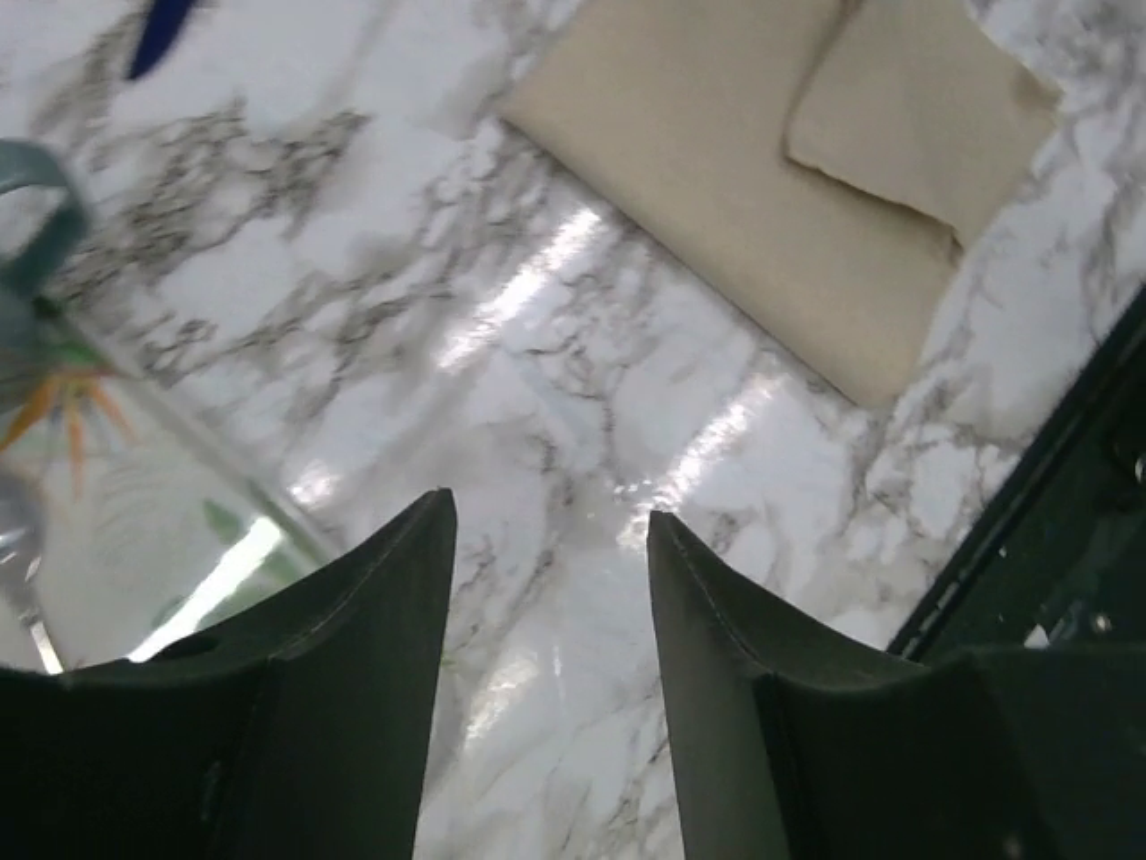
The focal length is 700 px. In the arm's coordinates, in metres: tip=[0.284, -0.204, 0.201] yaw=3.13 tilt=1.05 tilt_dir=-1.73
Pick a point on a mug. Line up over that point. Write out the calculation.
Mug: at (29, 165)
Spot straight below the gripper: (471, 538)
Gap right in the picture ≈ -0.139 m
Gap up in the picture ≈ 0.105 m
Picture right, in the arm's axes = (cos(yaw), sin(yaw)) = (cos(3.13), sin(3.13)) = (-1.000, 0.012)
Picture up, in the arm's axes = (-sin(yaw), cos(yaw)) = (-0.012, -1.000)
Move = gap right × picture right + gap up × picture up = -0.139 × (-1.000, 0.012) + 0.105 × (-0.012, -1.000) = (0.138, -0.107) m
Target = tip + move = (0.284, -0.204) + (0.138, -0.107) = (0.422, -0.311) m
Distance to move = √(0.138² + (-0.107)²) = 0.175 m
Lined up to begin with (within 0.02 m)? 0.175 ≥ 0.02, so no
